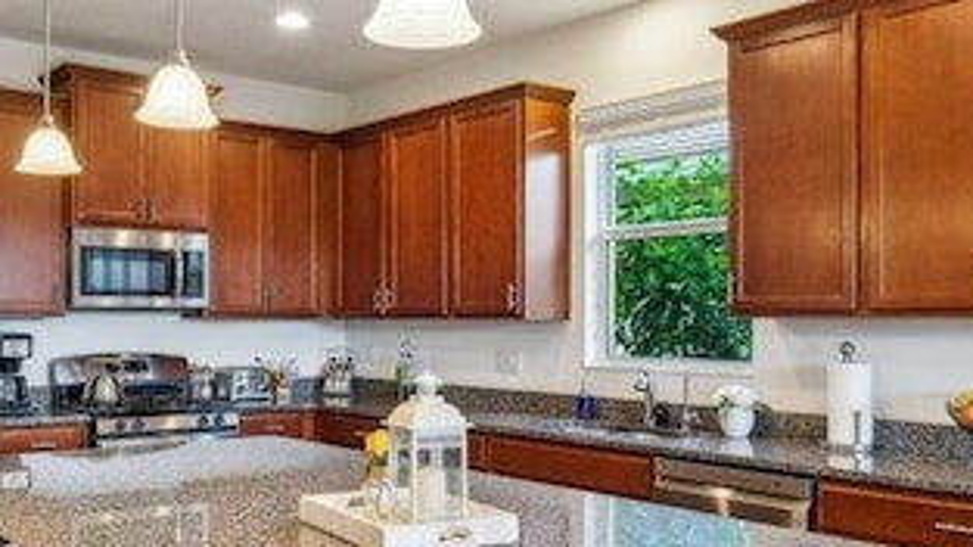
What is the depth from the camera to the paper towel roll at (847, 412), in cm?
361.7
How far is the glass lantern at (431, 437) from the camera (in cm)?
204.1
